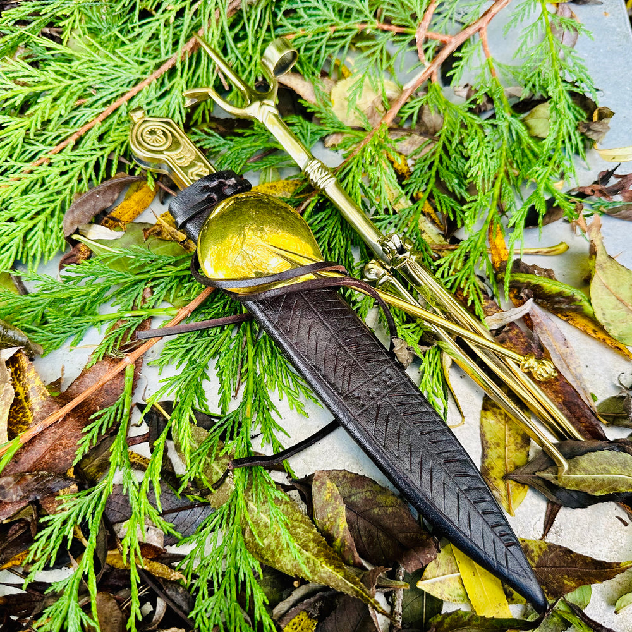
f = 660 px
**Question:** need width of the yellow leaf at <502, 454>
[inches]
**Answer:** 0.7in.

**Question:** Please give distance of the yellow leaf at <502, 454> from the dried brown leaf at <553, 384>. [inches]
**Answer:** 1.3in.

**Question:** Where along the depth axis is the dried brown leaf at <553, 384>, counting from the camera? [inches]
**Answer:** 9.9in.

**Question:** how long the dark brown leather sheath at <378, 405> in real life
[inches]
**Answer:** 7.6in.

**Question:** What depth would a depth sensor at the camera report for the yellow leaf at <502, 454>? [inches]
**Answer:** 9.7in.

